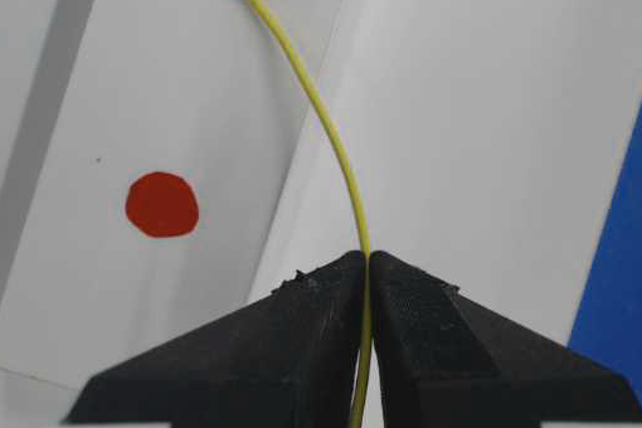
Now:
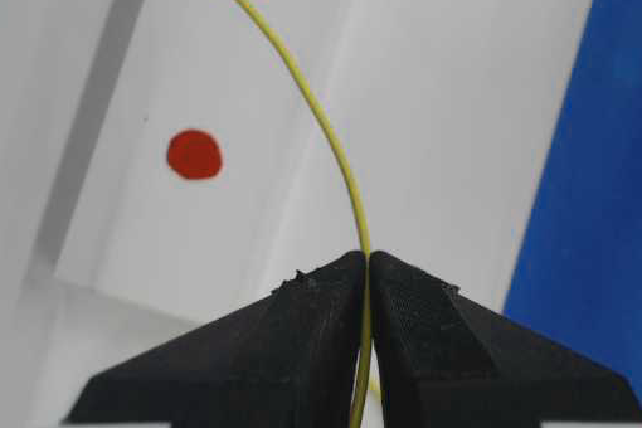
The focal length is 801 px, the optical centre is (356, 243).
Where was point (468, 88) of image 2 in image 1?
[515, 107]
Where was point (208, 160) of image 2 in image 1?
[179, 212]
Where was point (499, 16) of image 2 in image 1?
[555, 14]
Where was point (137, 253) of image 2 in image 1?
[89, 332]
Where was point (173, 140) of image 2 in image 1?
[134, 186]
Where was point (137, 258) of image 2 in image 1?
[89, 338]
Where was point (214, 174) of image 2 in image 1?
[188, 230]
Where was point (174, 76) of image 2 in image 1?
[134, 101]
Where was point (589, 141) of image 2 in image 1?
out of view
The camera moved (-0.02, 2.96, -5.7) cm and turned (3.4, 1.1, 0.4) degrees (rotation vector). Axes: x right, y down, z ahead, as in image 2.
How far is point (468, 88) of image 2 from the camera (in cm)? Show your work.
In image 1: (515, 107)
Lens distortion: small
With the camera's turn undone = (515, 107) rotated by (-3.4, -1.1, -0.4) degrees = (497, 155)
Disparity in y = 155 - 88 = 67 px
Pixels from centre = 155 - 243 = -88 px
Depth = (focal length * move down - pixels from centre * move ahead) / disparity = (801 * 2.96 - (-88) * (-5.7)) / 67 = (2370.96 - 501.6) / 67 = 1869.36 / 67 = 27.9 cm
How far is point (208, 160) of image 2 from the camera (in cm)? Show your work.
In image 1: (179, 212)
Lens distortion: small
With the camera's turn undone = (179, 212) rotated by (-3.4, -1.1, -0.4) degrees = (163, 261)
Disparity in y = 261 - 160 = 101 px
Pixels from centre = 261 - 243 = 18 px
Depth = (focal length * move down - pixels from centre * move ahead) / disparity = (801 * 2.96 - 18 * (-5.7)) / 101 = (2370.96 - (-102.6)) / 101 = 2473.56 / 101 = 24.5 cm
